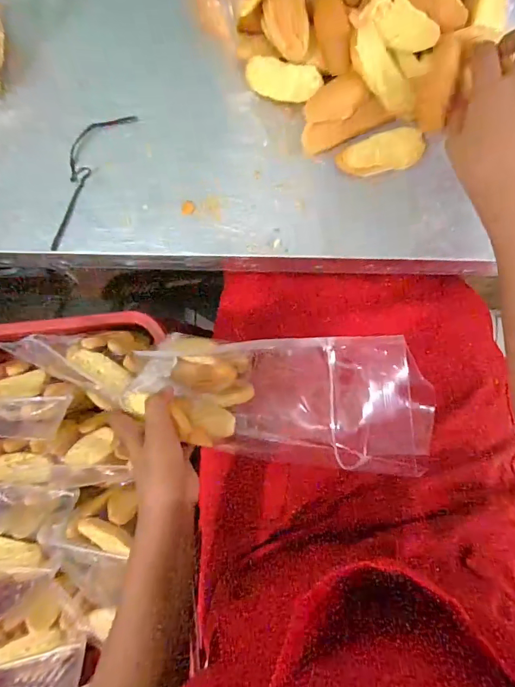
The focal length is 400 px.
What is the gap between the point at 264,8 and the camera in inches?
15.63

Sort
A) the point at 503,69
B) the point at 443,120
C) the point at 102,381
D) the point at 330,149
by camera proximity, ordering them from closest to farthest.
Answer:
1. the point at 503,69
2. the point at 443,120
3. the point at 330,149
4. the point at 102,381

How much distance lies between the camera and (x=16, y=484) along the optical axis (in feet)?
1.873

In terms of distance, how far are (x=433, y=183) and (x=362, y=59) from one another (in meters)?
0.137

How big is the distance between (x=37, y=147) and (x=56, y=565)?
0.532 meters

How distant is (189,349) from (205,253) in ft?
0.355

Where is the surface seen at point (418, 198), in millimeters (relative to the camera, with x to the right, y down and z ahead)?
(170, -153, 420)

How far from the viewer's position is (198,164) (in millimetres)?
451

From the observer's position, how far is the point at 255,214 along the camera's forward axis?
1.454ft

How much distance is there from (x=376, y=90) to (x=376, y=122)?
3.0cm

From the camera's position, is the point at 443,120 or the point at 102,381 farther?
the point at 102,381

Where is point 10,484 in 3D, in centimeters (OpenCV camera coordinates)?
(-33.8, 19.3, 56.7)

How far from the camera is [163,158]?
45.7 centimetres

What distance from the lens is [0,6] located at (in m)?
0.471

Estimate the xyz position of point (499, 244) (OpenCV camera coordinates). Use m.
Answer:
(0.202, -0.083, 0.329)

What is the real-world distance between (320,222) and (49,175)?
12.82 inches

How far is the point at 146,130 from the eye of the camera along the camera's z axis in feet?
1.523

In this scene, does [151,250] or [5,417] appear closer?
[151,250]

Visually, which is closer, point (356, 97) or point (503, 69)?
point (503, 69)

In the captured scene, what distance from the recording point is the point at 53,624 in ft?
1.890

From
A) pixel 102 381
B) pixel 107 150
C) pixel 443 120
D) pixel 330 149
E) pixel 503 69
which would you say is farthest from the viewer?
pixel 102 381

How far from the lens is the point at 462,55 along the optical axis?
340 millimetres

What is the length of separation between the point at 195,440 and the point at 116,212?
26.9 cm
